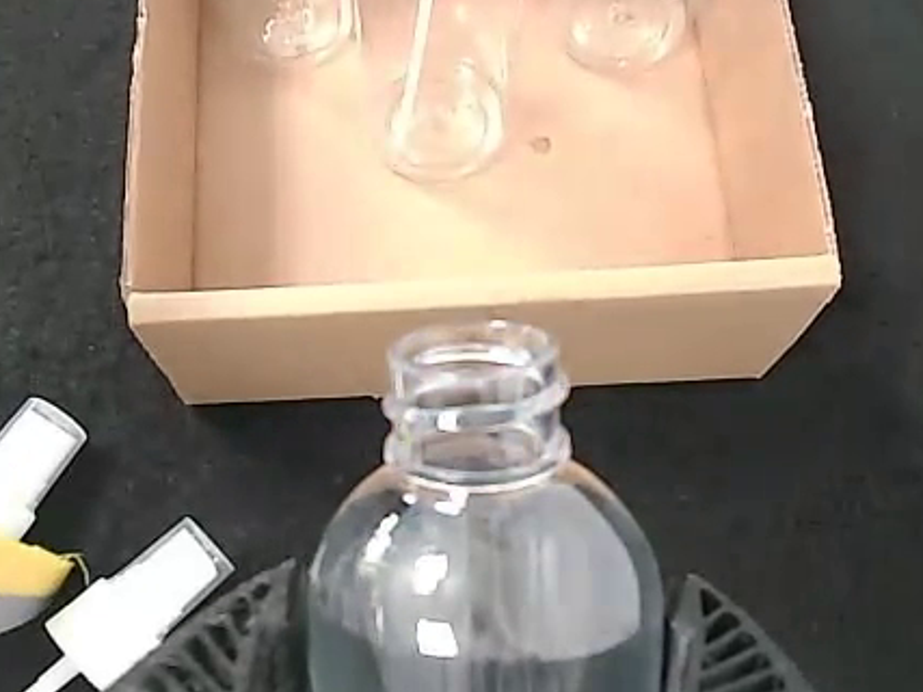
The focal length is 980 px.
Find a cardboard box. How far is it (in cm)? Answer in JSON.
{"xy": [647, 219], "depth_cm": 28.5}
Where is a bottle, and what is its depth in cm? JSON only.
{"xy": [489, 597], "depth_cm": 11.1}
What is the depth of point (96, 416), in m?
0.275
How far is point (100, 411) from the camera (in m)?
0.275
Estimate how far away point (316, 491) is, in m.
0.264
